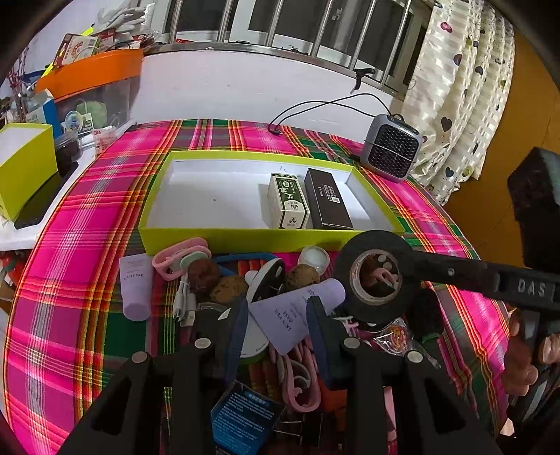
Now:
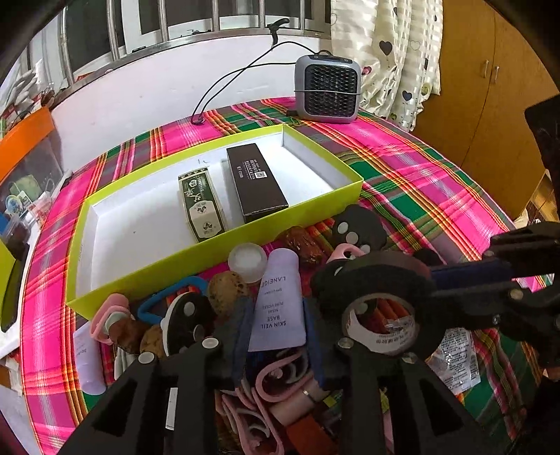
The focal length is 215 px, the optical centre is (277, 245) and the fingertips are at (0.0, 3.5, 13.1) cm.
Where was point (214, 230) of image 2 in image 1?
[295, 226]
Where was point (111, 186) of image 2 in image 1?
[194, 152]
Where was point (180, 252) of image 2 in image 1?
[264, 230]
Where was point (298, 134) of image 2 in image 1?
[363, 179]
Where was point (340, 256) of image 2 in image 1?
[378, 275]
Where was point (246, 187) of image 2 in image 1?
[324, 204]
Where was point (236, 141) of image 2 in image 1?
[314, 165]
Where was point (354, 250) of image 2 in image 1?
[388, 274]
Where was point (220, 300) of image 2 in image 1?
[297, 277]
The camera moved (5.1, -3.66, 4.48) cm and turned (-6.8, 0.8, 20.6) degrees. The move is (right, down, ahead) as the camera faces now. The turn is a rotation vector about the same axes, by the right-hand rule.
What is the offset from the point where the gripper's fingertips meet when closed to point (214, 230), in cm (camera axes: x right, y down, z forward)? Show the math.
In image 1: (295, 226)
Lens distortion: small
Without the rotation = (295, 226) rotated by (6.8, -0.8, -20.6) degrees = (280, 196)
Parallax in x = 280 - 214 = 66 px
Pixels from centre = 280 - 277 = 3 px
Depth = (focal length · move right - pixels from centre · move ahead) / parallax = (215 · 5.1 - 3 · 4.48) / 66 = (1096.5 - 13.44) / 66 = 1083.06 / 66 = 16.4 cm
Right of the camera ≈ -5.0 cm
Down from the camera ≈ -1.2 cm
From the fingertips = (right, down, depth) - fingertips = (-5.0, -1.2, 16.4) - (0.0, 3.5, 13.1) = (-5.0, -4.7, 3.3) cm
Between the fingers? no
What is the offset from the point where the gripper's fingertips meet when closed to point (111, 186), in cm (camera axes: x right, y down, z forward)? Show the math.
In image 1: (194, 152)
Lens distortion: too large to triangulate
Depth ≈ 19.2 cm
Right of the camera ≈ -19.9 cm
Down from the camera ≈ -7.0 cm
From the fingertips = (right, down, depth) - fingertips = (-19.9, -7.0, 19.2) - (0.0, 3.5, 13.1) = (-19.9, -10.5, 6.1) cm
Between the fingers? no
